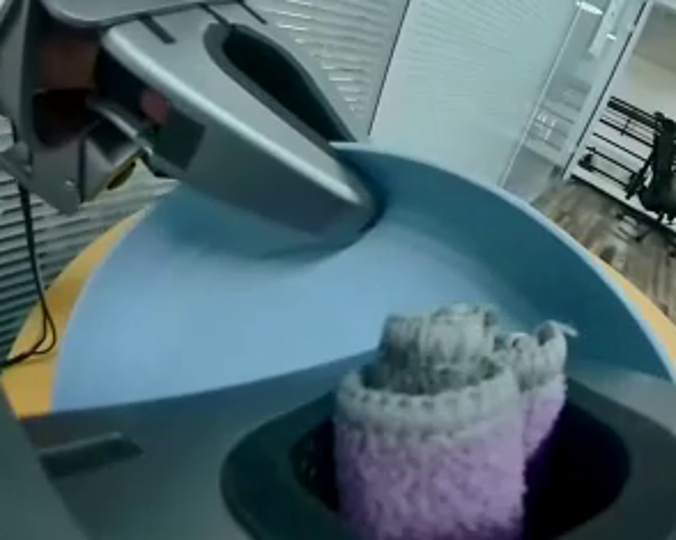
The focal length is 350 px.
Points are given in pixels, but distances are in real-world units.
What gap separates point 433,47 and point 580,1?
1.064 m

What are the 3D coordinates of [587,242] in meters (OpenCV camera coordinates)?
(1.772, -0.123, 2.085)

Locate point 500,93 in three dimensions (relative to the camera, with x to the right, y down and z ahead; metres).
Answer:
(0.578, -0.658, 1.081)

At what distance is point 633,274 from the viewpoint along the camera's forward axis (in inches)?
73.02

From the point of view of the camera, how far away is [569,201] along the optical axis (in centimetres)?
256.8

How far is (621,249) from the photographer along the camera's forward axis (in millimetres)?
2084

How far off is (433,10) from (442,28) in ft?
0.234

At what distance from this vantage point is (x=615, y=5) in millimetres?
1179

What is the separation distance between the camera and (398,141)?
90.4 centimetres

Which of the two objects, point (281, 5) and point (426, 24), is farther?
point (426, 24)

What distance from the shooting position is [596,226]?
2.293m

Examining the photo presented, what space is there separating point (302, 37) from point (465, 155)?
2.822 feet

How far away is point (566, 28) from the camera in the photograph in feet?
3.490

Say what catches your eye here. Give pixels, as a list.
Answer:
- folded cloth (426, 433)

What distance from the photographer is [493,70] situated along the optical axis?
0.947m

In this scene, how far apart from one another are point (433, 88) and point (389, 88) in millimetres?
181
